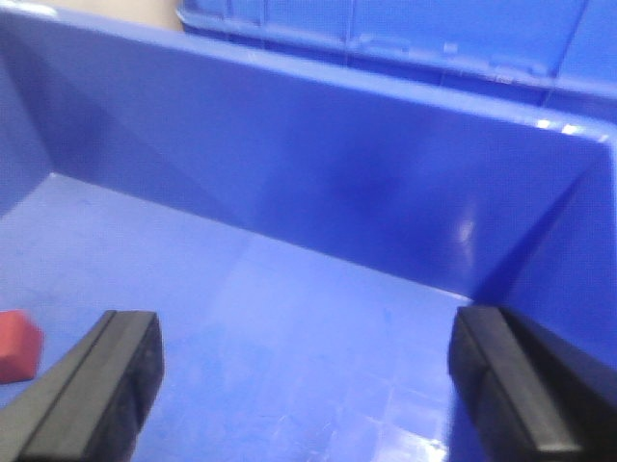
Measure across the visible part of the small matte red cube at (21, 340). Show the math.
Physical size ≈ 4.8 cm
Opposite edges: (21, 310), (21, 380)
Apparent size = 380 − 310 = 70 px
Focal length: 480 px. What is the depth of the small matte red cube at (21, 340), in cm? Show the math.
Depth = focal length × physical size ÷ apparent size = 480 × 4.8 ÷ 70 = 32.9 cm
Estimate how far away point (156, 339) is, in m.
0.107
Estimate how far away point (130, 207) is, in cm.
46.5
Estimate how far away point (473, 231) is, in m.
0.350
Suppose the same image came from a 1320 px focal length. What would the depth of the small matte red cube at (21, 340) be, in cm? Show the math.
Depth = focal length × physical size ÷ apparent size = 1320 × 4.8 ÷ 70 = 90.5 cm
